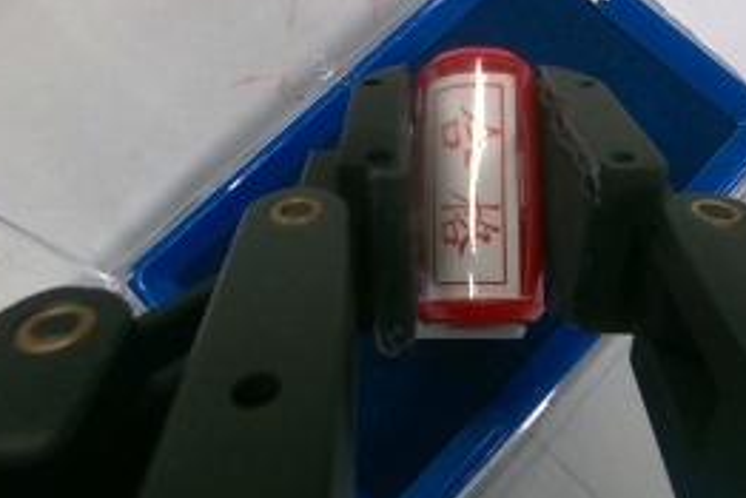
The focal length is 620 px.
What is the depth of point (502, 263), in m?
0.100
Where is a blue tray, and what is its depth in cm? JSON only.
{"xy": [533, 1], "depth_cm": 15.3}
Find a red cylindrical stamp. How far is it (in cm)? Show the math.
Pixel: (474, 86)
Edge pixels: (472, 49), (482, 325)
Size in pixels = √((482 − 472)² + (325 − 49)²) = 276 px
True size ≈ 4.8 cm
Distance from the camera = focal length × true size / size in pixels = 620 × 4.8 / 276 = 10.8 cm
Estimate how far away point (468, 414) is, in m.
0.128
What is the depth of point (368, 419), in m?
0.128
